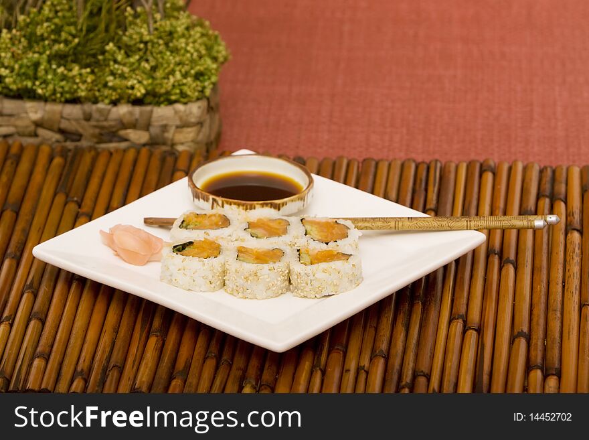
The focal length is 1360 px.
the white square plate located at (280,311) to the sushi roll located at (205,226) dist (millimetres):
72
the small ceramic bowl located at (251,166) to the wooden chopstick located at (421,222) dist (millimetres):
121
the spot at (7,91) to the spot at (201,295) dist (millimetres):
313
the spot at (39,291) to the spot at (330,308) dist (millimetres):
166
